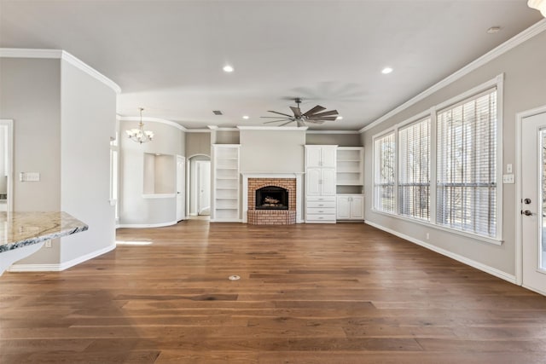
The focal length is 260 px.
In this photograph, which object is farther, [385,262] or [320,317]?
[385,262]

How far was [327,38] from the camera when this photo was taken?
3.13 metres

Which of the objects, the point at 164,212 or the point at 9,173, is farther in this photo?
the point at 164,212

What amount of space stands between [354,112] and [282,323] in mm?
5463

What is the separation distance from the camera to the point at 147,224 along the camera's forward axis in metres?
6.91

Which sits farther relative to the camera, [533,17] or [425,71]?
[425,71]

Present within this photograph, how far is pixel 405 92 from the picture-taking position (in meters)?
4.95

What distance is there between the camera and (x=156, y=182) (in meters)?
7.62

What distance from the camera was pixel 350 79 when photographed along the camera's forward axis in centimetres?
439

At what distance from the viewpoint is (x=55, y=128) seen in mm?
3541

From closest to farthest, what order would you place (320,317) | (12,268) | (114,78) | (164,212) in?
1. (320,317)
2. (12,268)
3. (114,78)
4. (164,212)

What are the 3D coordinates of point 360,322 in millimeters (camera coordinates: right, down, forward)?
(756, 1217, 2219)

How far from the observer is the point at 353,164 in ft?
27.7

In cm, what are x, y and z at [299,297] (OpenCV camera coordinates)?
(27, 121, 271)

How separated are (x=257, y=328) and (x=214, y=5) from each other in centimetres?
304

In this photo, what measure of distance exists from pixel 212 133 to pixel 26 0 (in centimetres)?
560

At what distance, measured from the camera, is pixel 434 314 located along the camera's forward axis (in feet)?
7.77

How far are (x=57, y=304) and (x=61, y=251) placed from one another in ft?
4.32

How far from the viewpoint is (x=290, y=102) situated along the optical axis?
18.2 feet

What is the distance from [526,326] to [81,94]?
5906 mm

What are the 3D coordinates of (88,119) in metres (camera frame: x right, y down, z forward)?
(-2.91, -0.98, 4.04)

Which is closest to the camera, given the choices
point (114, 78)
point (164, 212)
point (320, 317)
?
point (320, 317)

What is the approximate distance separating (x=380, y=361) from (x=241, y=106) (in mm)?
5274
